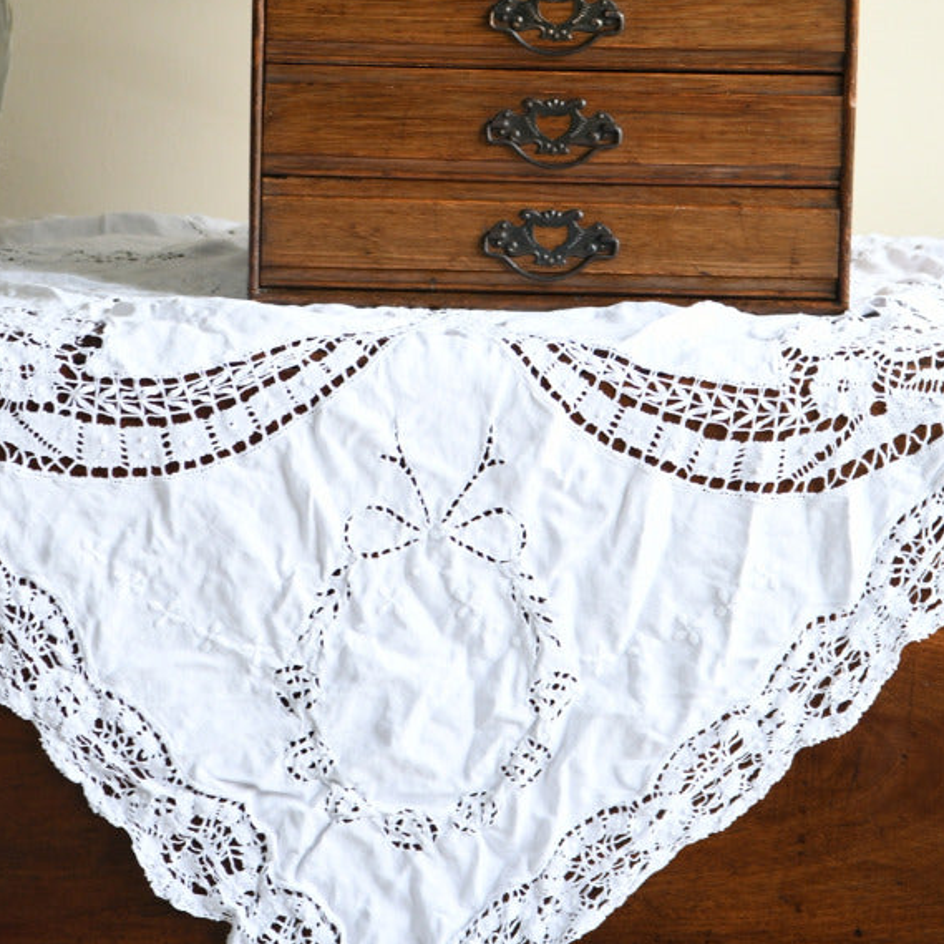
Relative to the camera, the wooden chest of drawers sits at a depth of 1.5 meters.
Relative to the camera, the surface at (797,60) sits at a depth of 1.5 meters.
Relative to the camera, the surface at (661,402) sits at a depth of 1.4 meters.
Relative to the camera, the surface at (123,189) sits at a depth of 1.8 meters.
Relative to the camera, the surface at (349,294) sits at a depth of 1.5 meters.
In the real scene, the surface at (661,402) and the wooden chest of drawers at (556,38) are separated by 0.2 meters, point to point.
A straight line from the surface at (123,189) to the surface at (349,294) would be 0.4 meters long.
